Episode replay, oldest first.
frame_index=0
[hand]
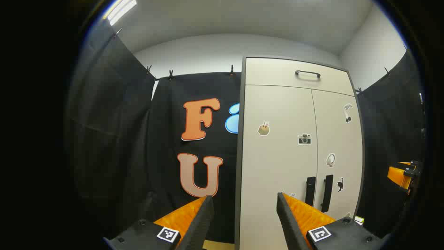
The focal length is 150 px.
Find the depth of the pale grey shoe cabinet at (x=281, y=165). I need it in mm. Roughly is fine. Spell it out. four hundred twenty millimetres
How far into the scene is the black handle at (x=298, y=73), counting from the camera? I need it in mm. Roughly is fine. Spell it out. four hundred eighty-four millimetres
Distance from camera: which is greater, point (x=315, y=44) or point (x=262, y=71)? point (x=315, y=44)
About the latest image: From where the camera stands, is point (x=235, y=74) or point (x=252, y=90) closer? point (x=252, y=90)
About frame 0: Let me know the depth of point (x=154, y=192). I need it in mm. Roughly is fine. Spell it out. one thousand one hundred ninety-three millimetres
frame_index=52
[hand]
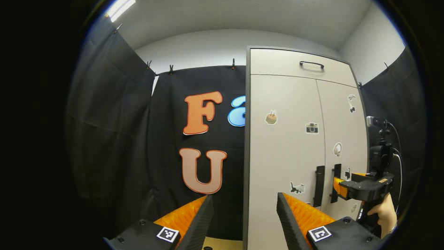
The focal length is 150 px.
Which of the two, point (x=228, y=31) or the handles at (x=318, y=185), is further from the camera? point (x=228, y=31)
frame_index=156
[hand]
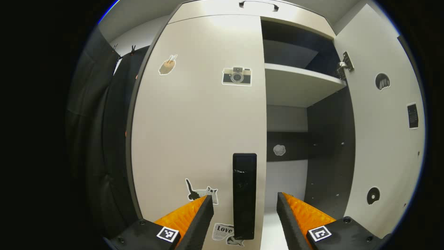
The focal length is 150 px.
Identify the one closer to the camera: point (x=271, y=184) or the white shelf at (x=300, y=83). the white shelf at (x=300, y=83)
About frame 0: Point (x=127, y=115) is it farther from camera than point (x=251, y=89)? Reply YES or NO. YES
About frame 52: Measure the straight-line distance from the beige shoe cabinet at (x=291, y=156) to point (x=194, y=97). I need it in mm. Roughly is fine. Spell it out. one thousand twelve millimetres
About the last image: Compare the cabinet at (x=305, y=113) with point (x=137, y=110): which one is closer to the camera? point (x=137, y=110)
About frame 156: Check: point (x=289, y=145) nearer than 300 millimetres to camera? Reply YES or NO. NO
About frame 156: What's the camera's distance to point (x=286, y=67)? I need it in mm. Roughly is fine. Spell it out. two hundred seventy-three millimetres
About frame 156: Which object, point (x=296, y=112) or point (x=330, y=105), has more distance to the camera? point (x=296, y=112)
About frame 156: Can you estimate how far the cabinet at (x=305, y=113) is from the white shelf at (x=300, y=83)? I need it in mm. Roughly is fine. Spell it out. two hundred twelve millimetres
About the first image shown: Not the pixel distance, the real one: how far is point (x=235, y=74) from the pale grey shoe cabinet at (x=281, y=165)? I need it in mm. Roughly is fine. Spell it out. one thousand fifty-one millimetres
